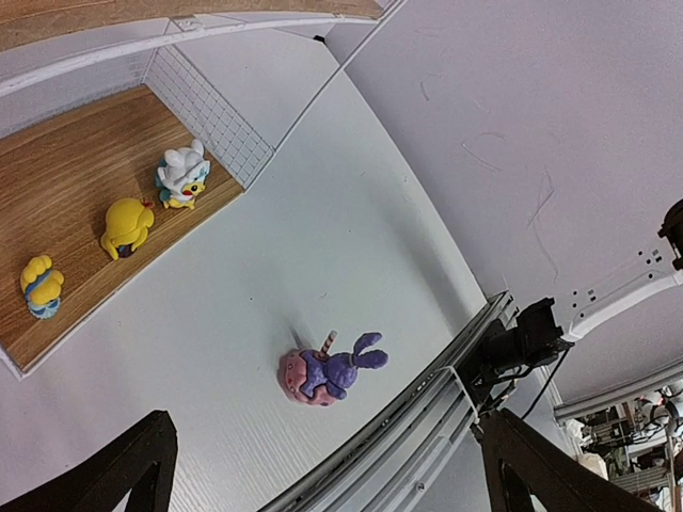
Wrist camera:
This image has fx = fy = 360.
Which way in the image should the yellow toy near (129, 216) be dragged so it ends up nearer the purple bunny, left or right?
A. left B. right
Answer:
B
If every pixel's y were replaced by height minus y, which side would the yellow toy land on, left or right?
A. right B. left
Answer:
B
